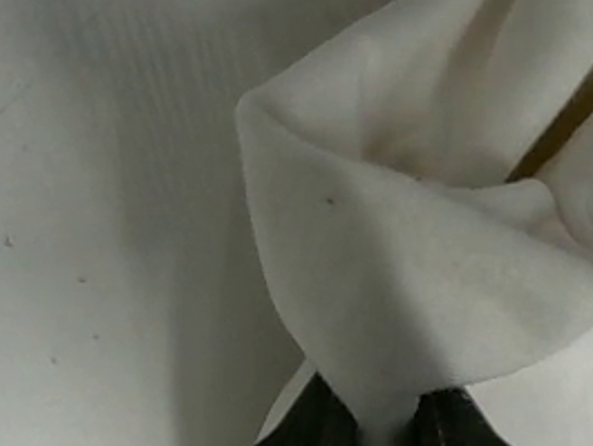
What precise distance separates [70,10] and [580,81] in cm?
8.2

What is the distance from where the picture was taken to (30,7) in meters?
0.136

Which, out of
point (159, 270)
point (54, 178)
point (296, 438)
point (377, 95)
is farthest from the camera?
point (159, 270)

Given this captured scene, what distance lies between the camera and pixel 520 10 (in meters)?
0.143

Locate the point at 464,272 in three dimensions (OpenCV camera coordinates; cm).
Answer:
(2.2, 0.6, 11.3)

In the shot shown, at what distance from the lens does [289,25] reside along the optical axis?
0.504 feet

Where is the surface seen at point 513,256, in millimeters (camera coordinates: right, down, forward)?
(29, 4, 115)

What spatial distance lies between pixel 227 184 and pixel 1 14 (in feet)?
0.177

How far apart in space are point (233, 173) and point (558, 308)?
75 mm

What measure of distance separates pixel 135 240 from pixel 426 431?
8.2 centimetres

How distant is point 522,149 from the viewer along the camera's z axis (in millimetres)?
139

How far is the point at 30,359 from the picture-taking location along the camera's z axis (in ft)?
0.613

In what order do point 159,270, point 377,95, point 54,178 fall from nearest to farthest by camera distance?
point 377,95 < point 54,178 < point 159,270

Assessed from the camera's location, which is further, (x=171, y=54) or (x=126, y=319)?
(x=126, y=319)

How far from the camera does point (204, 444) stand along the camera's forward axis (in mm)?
231

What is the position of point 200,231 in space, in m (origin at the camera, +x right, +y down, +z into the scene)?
(-0.019, 0.002, 0.179)

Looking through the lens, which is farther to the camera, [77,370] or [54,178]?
[77,370]

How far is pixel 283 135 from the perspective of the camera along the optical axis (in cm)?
12.4

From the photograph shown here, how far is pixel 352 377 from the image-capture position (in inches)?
4.56

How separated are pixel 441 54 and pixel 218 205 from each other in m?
0.057

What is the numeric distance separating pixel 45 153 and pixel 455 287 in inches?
3.06

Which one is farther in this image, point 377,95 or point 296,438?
point 377,95

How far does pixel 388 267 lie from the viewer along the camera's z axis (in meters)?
0.112
